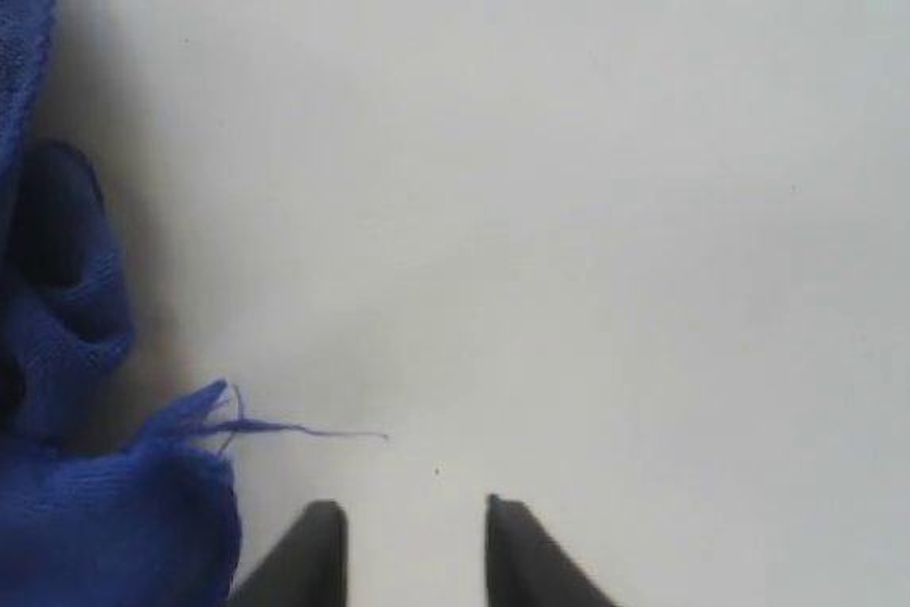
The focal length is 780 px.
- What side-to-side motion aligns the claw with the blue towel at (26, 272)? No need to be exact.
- left: 3 inches
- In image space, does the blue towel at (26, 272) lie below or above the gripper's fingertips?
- above
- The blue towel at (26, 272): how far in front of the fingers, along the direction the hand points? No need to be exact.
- 2 inches
